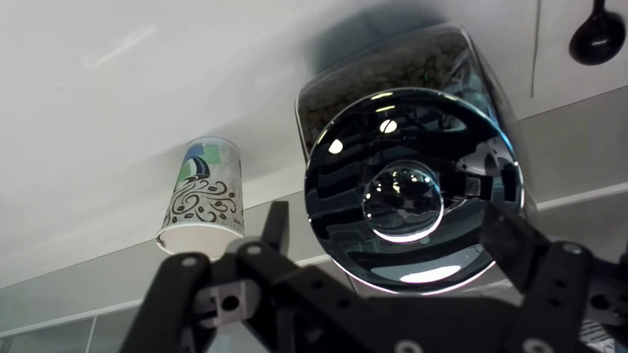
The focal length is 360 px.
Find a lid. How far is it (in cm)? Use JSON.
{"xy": [413, 162], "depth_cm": 20.6}
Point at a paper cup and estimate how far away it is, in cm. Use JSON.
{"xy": [203, 221], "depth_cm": 32.8}
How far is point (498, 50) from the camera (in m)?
0.318
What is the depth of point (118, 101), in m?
0.345
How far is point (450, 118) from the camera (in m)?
0.200
